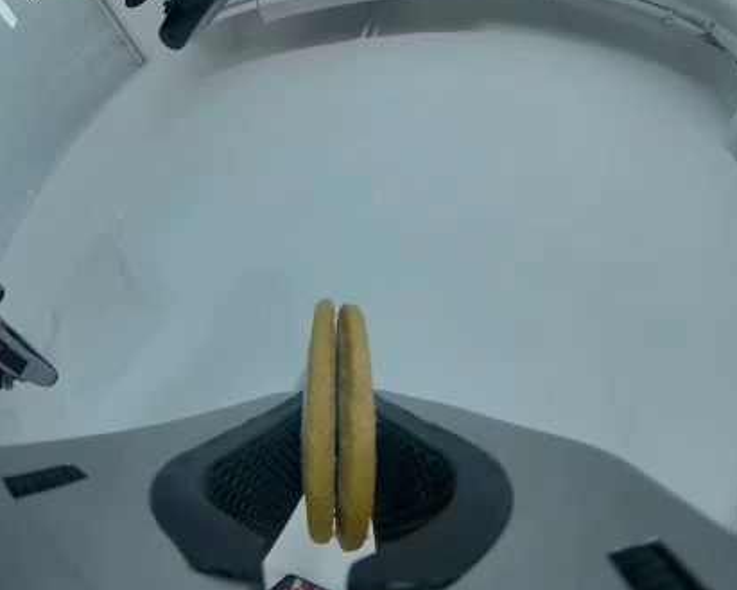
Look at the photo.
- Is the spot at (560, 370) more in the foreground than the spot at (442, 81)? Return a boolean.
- True
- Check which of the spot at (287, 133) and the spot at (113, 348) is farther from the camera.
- The spot at (287, 133)
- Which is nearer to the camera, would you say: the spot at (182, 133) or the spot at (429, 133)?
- The spot at (429, 133)
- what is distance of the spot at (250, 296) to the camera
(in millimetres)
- 572 mm
